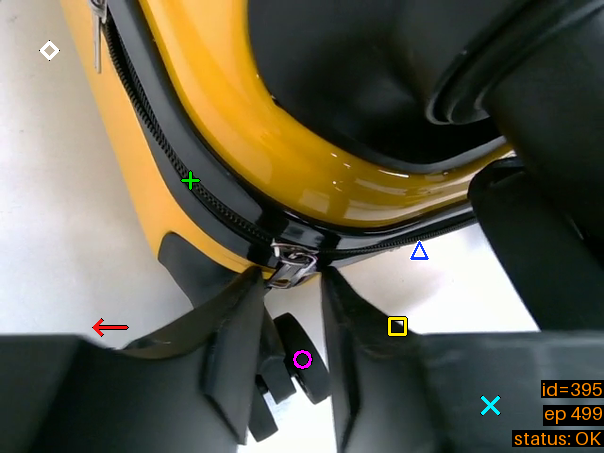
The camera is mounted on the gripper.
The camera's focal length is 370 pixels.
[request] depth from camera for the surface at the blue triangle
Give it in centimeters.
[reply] Approximately 34.4 centimetres.
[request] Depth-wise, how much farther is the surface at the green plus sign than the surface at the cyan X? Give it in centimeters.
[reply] 8.8 centimetres more distance.
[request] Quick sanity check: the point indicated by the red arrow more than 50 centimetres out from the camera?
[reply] No.
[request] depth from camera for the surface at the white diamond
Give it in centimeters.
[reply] 26.0 centimetres, roughly.
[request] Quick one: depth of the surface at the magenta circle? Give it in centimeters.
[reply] I'd say 19.5 centimetres.
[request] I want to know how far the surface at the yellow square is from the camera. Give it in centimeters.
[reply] 8.4 centimetres from the camera.
